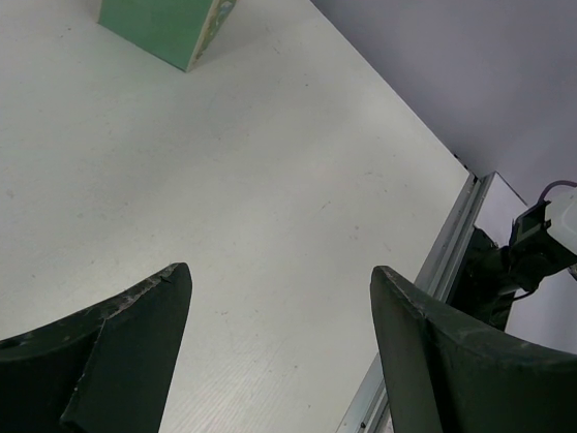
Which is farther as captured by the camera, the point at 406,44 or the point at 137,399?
the point at 406,44

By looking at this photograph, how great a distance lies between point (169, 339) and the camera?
0.420 ft

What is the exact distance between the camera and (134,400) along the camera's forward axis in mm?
101

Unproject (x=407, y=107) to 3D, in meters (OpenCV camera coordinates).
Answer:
(0.217, -0.196, 0.737)

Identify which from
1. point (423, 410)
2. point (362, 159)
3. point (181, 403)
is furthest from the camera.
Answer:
point (362, 159)

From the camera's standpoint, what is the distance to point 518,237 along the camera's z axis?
51.1 cm

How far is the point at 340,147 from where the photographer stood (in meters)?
0.581

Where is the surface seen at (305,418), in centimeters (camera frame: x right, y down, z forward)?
(1.6, 18.6, 36.8)

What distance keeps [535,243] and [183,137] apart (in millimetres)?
433

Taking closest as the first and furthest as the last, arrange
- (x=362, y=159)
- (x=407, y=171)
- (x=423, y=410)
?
(x=423, y=410), (x=362, y=159), (x=407, y=171)

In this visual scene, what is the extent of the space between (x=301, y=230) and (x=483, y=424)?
41.0 cm

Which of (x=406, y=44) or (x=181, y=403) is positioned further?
(x=406, y=44)

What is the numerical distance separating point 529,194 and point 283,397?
0.659 m

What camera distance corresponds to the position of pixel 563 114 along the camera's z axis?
67.7 centimetres

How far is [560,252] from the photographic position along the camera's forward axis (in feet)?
1.551

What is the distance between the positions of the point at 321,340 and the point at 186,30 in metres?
0.364

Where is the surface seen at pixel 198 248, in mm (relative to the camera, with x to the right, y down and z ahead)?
(-87, 31, 394)

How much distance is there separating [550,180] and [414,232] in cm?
36.0

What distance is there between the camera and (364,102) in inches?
26.30

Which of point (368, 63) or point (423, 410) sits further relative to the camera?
point (368, 63)

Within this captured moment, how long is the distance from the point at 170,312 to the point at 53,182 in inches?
11.18

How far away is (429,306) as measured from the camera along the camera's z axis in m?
0.100

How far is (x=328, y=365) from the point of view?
0.406 metres
